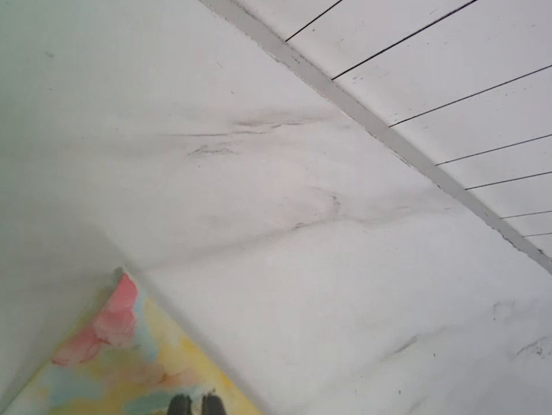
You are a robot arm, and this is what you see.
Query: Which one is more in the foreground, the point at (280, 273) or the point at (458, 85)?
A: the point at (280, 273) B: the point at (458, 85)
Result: A
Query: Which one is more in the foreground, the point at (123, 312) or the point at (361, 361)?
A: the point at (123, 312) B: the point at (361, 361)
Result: A
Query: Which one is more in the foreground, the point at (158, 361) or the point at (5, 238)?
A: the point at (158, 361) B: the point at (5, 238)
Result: B
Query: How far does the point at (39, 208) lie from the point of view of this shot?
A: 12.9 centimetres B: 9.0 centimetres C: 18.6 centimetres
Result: A
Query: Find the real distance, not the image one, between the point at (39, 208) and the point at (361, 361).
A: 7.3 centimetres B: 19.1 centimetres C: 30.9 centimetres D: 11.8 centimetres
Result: B
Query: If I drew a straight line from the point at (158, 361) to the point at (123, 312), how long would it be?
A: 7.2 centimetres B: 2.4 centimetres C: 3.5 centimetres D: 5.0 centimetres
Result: B
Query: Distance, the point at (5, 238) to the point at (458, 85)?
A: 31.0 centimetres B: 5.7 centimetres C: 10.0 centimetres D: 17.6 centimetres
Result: A
